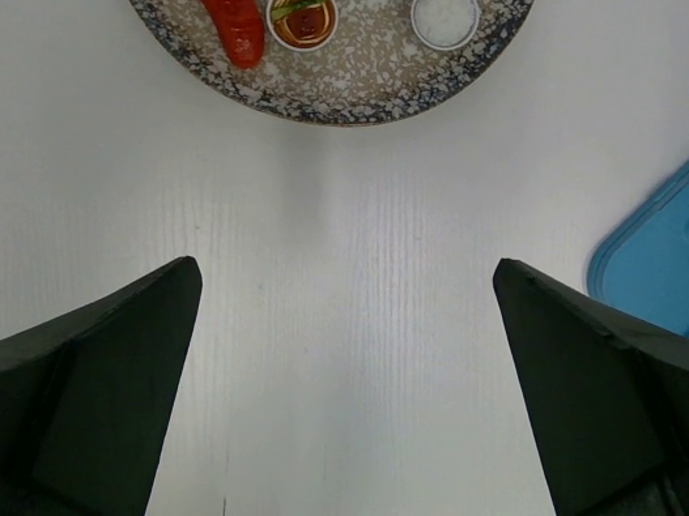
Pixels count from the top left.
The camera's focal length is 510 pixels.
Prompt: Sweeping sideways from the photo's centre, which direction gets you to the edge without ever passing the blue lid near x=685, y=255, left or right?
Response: Left

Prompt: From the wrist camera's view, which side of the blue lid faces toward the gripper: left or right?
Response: Left

